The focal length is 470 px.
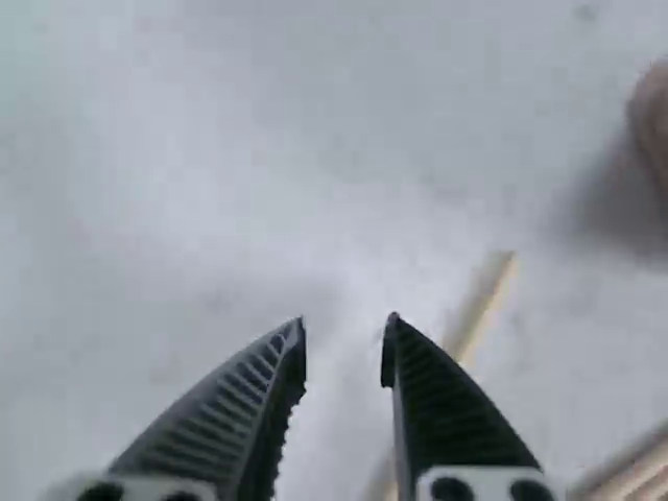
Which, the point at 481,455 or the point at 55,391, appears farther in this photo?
the point at 55,391

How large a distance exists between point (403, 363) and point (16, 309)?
14.3 cm

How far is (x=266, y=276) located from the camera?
0.157m

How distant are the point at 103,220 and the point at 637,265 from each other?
0.173 meters

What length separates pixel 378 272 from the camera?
15.3 cm

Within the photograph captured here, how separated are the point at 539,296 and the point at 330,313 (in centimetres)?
6.6

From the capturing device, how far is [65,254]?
0.165 meters

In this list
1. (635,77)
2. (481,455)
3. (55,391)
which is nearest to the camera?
(481,455)

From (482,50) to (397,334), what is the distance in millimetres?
91

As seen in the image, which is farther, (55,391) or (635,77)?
(55,391)

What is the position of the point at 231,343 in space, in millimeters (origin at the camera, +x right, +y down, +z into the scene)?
(-35, 31, 161)

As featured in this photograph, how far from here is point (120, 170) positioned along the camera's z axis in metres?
0.160

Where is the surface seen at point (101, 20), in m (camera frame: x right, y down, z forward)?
(-0.078, -0.077, 0.157)

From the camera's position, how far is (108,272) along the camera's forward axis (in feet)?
0.537

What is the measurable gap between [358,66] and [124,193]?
0.089 meters

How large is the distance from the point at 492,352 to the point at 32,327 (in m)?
0.159

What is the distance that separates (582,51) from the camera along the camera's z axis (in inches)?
5.56

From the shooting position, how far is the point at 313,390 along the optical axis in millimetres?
159

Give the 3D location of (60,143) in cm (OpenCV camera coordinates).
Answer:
(-9.4, -3.7, 16.2)

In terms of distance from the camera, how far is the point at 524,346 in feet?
0.491

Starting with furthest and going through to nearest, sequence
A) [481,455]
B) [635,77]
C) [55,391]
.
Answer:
[55,391], [635,77], [481,455]

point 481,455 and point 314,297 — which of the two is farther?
point 314,297

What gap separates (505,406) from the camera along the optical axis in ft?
0.499
